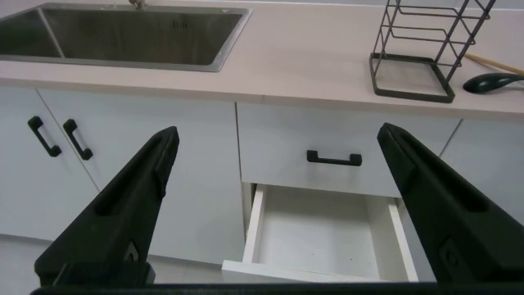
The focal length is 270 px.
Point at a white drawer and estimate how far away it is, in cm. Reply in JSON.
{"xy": [326, 237], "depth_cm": 67.3}
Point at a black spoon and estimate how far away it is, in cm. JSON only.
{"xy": [486, 82], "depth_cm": 42.3}
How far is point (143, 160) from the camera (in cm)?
10.2
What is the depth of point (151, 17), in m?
0.786
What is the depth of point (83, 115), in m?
0.510
